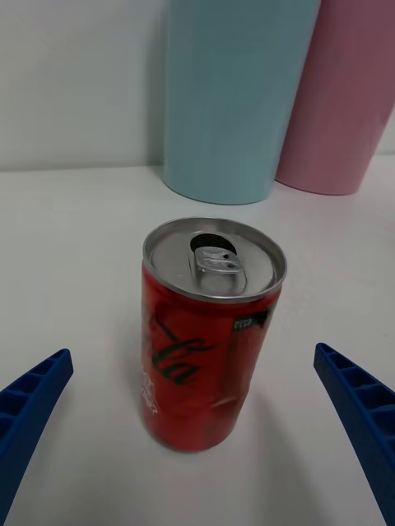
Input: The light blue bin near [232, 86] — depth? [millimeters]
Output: 317 mm.
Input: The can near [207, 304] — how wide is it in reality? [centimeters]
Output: 4.7 cm.
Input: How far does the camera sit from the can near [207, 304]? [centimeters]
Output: 9.8 cm.
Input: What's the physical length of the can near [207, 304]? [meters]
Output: 0.105 m.
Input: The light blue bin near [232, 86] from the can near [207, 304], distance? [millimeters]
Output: 290 mm.
